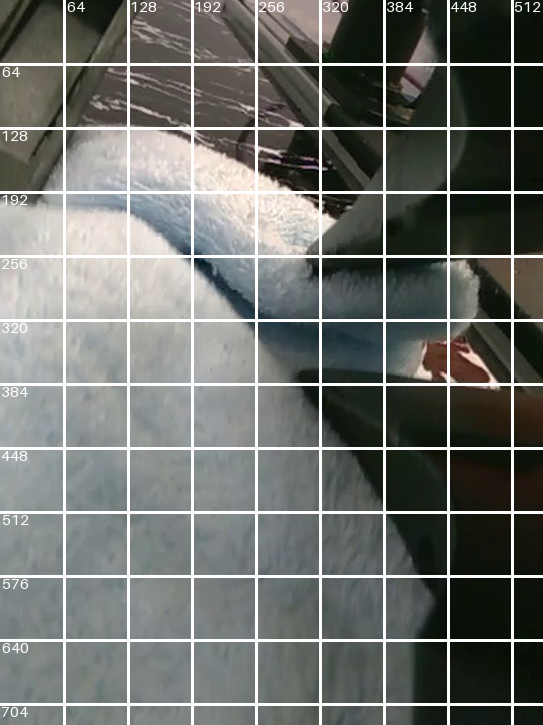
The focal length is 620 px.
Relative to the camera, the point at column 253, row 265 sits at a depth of 14.0 cm.
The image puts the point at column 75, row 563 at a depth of 9.7 cm.
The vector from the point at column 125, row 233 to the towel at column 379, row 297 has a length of 5.8 cm.
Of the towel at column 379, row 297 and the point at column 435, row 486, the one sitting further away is the towel at column 379, row 297.
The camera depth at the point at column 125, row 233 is 13.2 cm.
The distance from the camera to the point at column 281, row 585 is 10.4 cm.
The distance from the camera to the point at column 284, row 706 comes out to 9.1 cm.
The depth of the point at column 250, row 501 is 11.0 cm.
